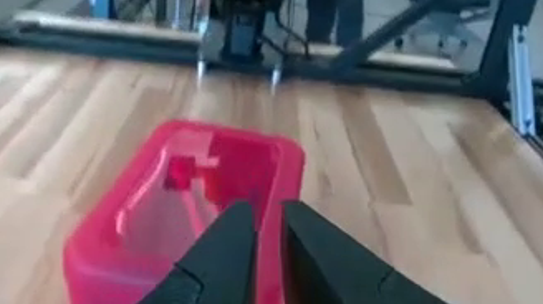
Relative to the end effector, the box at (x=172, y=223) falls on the left.
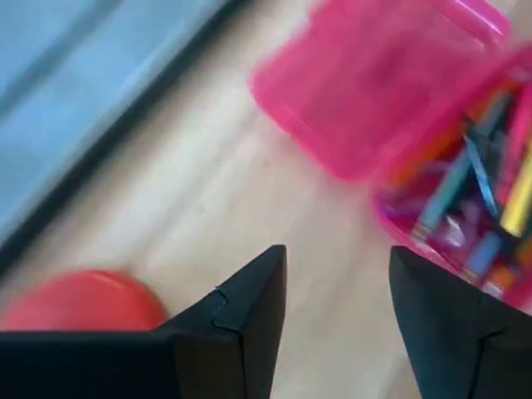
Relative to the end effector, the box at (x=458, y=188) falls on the right.
